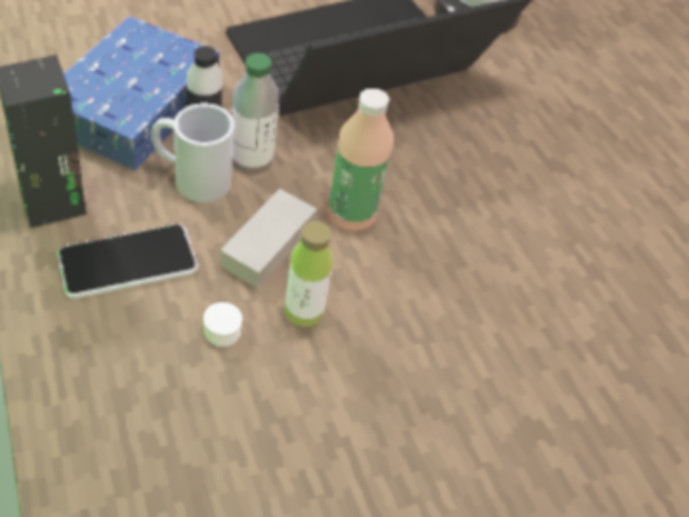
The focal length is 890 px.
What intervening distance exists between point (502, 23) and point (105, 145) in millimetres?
542

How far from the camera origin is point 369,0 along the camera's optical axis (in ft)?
4.599

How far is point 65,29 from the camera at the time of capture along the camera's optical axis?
51.19 inches

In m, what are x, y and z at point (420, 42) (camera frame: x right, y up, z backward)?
(0.095, 0.277, -1.163)

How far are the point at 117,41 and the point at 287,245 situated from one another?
1.347ft

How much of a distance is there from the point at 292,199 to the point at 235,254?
0.113 meters

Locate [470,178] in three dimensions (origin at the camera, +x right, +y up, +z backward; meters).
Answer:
(0.156, 0.105, -1.197)

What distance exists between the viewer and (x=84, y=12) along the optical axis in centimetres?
133.2

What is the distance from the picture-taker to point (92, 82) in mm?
1144

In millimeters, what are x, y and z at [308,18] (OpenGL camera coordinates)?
(-55, 370, -1359)

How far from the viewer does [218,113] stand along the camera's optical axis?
1.083 metres

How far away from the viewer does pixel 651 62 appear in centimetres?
139.1

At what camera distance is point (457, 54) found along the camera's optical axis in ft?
4.120

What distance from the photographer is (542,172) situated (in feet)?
4.001

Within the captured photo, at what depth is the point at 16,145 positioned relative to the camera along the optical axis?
0.939 m
